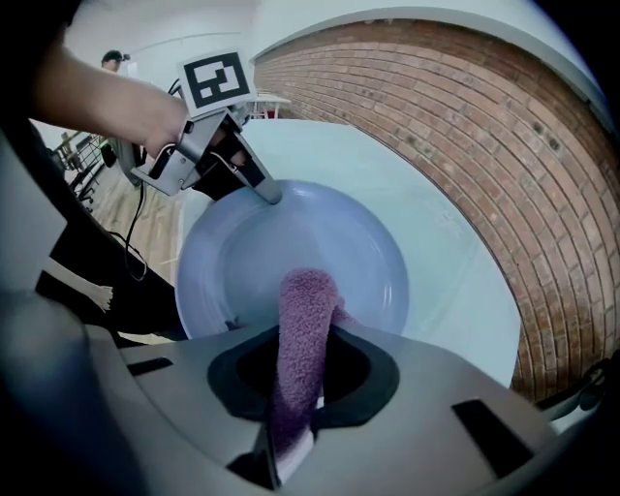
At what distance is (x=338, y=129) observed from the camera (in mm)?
561

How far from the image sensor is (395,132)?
51.8 cm

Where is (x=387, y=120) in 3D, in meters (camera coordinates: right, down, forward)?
(0.386, -0.597, 0.523)

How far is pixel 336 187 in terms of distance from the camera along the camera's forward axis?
0.28m

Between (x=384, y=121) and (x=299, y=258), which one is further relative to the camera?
(x=384, y=121)

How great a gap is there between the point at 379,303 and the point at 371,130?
2.821 feet

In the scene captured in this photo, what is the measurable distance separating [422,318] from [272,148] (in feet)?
1.53

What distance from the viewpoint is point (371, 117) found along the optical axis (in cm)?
58.8

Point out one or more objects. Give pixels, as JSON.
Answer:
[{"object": "purple cloth", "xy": [302, 315]}]

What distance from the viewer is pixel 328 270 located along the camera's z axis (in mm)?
172

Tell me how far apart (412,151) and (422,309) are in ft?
2.17

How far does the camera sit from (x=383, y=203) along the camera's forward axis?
0.917 ft

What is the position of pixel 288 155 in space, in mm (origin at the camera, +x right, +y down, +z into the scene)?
(-47, -219, 325)

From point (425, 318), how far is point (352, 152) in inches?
18.51

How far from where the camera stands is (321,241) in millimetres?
189

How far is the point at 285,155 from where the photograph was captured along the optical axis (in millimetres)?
322

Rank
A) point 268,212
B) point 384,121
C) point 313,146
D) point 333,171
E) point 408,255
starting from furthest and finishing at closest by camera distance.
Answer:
point 384,121, point 313,146, point 333,171, point 408,255, point 268,212

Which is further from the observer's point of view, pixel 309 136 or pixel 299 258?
pixel 309 136
